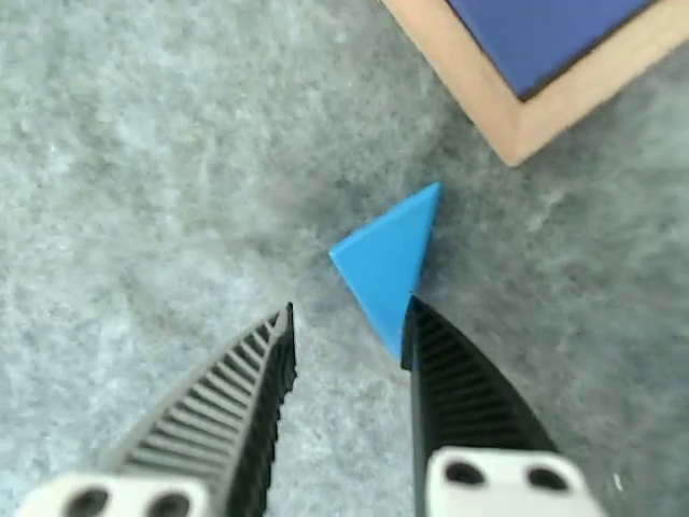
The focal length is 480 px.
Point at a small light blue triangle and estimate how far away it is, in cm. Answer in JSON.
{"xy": [385, 264], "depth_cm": 13.0}
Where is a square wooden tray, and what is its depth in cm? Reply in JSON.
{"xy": [517, 129], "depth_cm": 11.8}
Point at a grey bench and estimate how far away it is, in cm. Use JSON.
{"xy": [129, 129], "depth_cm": 14.5}
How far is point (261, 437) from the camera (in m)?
0.093
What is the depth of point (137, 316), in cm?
15.4
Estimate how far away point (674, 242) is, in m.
0.126
